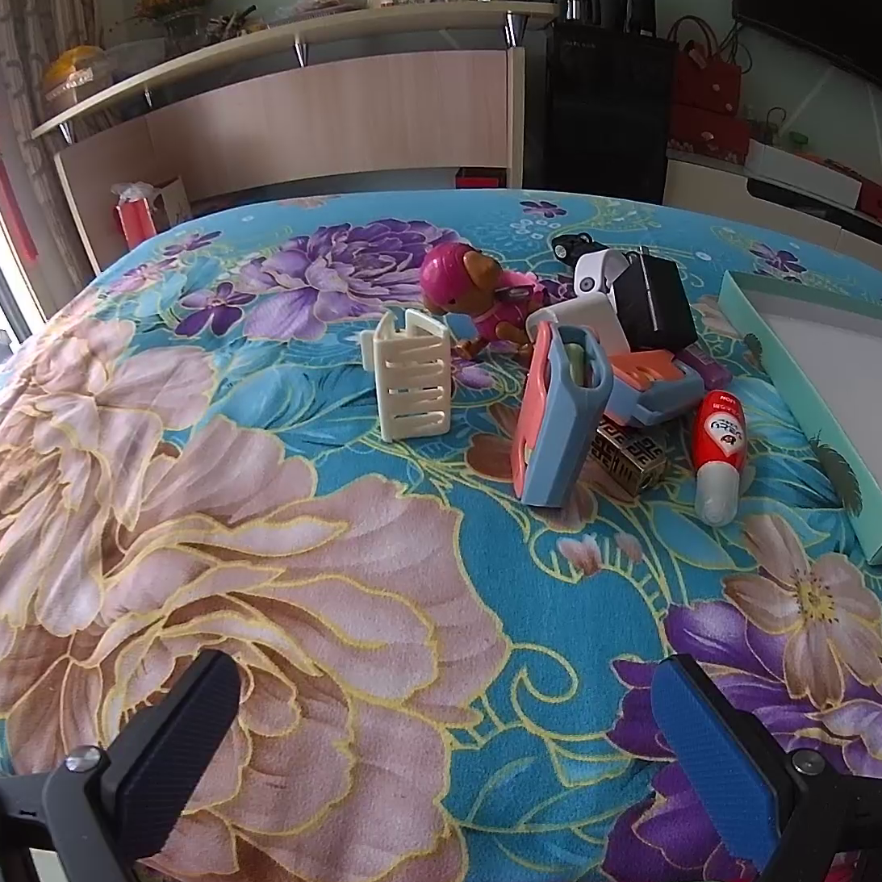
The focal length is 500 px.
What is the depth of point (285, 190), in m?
1.47
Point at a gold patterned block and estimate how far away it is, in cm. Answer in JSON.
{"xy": [630, 457], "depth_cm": 19.4}
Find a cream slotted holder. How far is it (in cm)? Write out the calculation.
Position in the image: (407, 376)
Opposite edges: (375, 378), (451, 367)
Span in pixels = √((451 − 375)² + (378 − 367)²) = 77 px
Real span ≈ 3.2 cm
Depth = focal length × real span ÷ span in pixels = 500 × 3.2 ÷ 77 = 20.8 cm
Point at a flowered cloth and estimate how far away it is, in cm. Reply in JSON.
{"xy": [271, 570], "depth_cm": 18.3}
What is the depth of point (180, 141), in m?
1.14
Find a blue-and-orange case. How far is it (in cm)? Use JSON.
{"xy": [558, 416], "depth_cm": 15.6}
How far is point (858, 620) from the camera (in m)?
0.15
